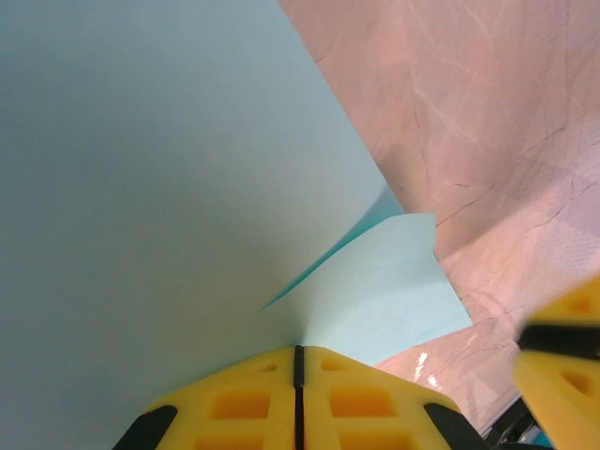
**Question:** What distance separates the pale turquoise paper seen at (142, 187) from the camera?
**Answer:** Roughly 51 millimeters from the viewpoint.

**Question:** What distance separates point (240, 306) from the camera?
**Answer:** Roughly 73 millimeters from the viewpoint.

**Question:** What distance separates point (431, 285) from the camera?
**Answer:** Roughly 117 millimeters from the viewpoint.

